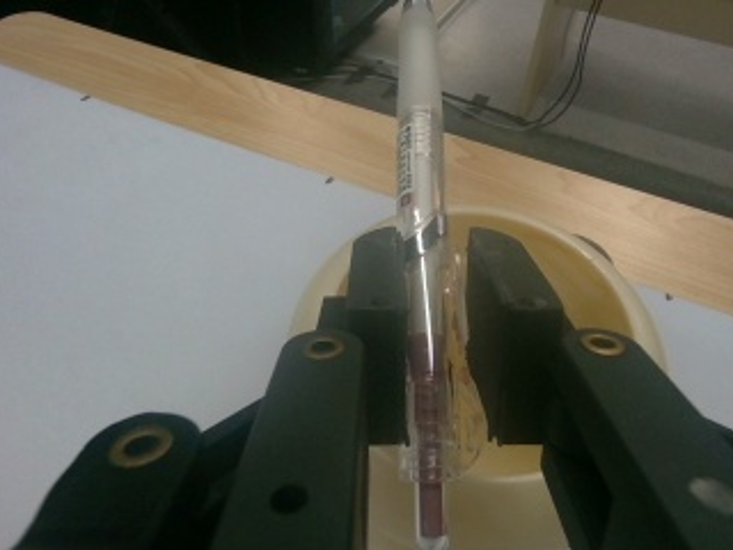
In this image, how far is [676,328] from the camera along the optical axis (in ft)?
0.775

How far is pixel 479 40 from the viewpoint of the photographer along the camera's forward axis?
5.479 ft

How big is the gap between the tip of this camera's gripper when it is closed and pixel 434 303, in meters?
0.023

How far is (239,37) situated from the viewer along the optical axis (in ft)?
4.747

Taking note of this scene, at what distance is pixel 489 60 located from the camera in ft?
5.219

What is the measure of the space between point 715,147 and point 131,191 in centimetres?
152.4

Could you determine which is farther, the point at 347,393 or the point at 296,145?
the point at 296,145

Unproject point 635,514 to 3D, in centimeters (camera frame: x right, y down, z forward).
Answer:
(2.8, 2.5, 5.0)

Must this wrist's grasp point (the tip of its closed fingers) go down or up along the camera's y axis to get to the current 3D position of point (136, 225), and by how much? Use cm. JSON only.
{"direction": "up", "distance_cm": 3.4}

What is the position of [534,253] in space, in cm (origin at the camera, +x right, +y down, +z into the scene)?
(5.5, -0.7, 15.8)

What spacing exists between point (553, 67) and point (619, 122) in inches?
10.05

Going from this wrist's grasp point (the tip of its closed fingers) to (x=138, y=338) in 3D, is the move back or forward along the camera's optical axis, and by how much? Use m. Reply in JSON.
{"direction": "forward", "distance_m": 0.131}

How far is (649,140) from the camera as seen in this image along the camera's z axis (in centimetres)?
133.4

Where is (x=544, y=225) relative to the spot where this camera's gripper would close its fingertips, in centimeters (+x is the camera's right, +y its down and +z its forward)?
(3.7, -2.1, 3.4)

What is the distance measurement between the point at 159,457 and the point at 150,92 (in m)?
0.407

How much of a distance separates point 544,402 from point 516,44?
1.827 metres

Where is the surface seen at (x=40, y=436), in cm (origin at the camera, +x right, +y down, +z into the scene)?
(-13.6, 6.8, 21.6)

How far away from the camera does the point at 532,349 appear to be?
0.076 m

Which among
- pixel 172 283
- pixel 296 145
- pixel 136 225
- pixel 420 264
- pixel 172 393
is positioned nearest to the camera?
pixel 420 264

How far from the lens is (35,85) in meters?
0.372

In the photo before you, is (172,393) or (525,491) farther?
(172,393)

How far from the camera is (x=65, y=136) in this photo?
335 millimetres

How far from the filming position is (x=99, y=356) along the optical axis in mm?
237

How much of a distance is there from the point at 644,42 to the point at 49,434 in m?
1.954

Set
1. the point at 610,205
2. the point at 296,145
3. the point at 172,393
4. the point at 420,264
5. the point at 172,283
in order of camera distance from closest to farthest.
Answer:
1. the point at 420,264
2. the point at 172,393
3. the point at 172,283
4. the point at 610,205
5. the point at 296,145

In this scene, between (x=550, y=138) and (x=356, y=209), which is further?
(x=550, y=138)

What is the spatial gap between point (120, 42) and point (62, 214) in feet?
0.776
